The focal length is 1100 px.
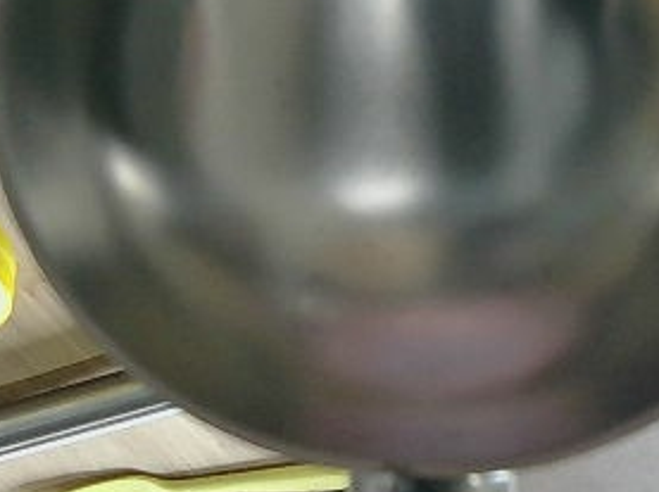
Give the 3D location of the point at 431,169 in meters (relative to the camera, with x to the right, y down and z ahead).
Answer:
(0.010, -0.008, 0.109)

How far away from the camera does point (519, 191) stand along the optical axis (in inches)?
4.38

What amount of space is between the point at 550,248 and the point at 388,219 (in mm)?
17

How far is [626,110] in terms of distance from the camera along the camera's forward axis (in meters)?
0.114

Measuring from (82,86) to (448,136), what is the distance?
40 mm

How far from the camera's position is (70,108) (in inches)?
4.67

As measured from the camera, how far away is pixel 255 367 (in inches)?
4.58

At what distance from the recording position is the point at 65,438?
476 mm

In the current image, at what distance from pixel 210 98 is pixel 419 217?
0.080ft

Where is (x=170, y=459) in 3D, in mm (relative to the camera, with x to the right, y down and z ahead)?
(-79, 106, 544)

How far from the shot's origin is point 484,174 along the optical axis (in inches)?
4.34

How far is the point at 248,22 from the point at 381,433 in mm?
44

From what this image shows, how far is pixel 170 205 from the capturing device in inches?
4.53

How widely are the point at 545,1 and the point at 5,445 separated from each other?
1.373ft

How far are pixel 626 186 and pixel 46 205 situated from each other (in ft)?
0.208

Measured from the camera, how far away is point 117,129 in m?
0.116

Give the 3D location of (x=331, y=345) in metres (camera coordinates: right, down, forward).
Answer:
(0.000, 0.010, 0.113)

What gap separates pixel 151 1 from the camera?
0.113 m
